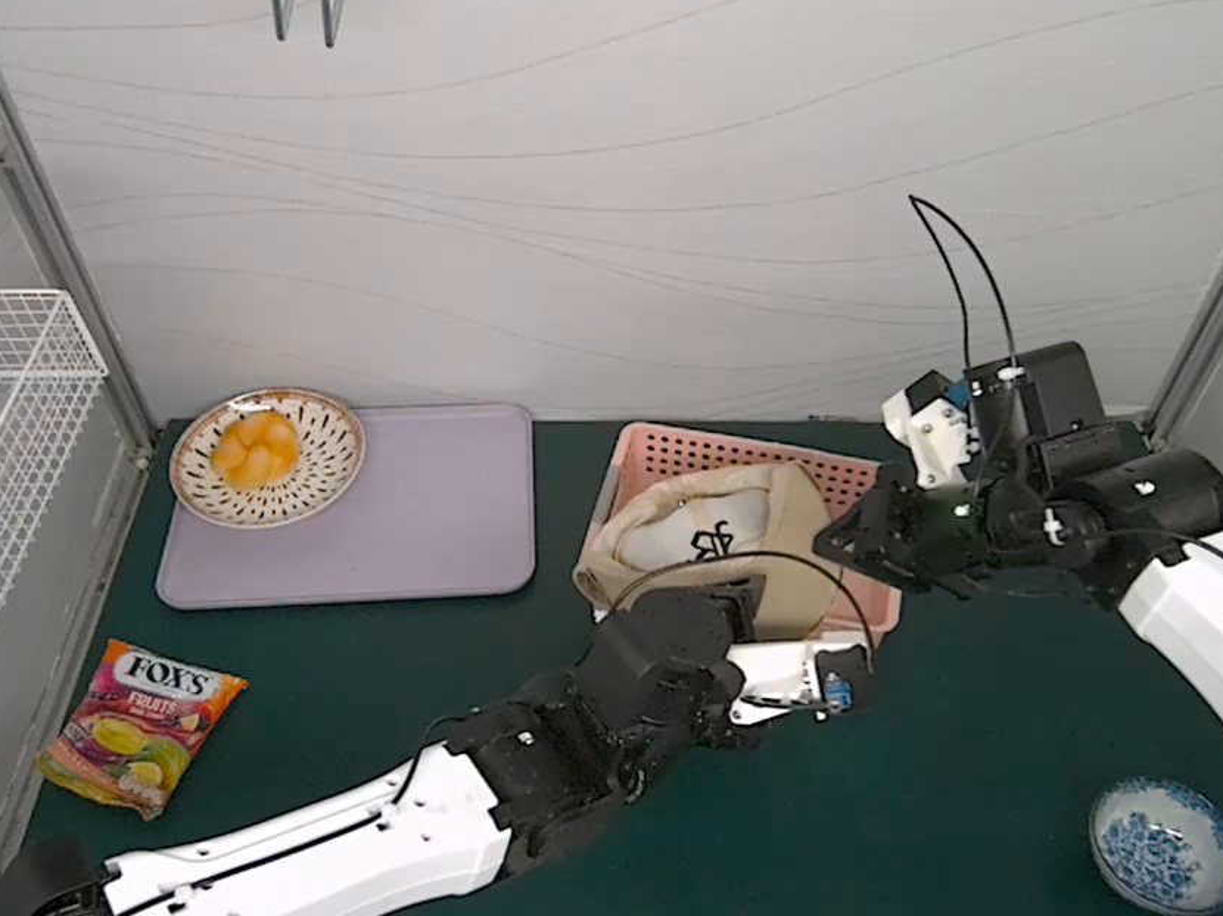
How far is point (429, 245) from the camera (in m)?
1.077
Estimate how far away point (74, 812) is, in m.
0.928
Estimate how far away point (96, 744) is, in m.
0.936
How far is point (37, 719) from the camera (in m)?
1.046
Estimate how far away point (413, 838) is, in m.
0.510
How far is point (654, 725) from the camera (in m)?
0.581
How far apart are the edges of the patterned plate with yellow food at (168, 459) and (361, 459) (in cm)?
20.3
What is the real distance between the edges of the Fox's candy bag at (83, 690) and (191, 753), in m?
0.128
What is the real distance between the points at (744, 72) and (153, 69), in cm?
51.7
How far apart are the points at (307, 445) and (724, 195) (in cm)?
53.2
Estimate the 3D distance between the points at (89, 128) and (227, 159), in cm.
12.2
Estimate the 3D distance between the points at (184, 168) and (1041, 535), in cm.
83.7
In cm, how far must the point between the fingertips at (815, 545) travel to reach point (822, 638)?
13.5
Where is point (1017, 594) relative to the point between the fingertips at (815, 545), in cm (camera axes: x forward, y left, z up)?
-11.4, -10.3, -2.8
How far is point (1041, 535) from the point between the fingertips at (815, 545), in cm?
22.4
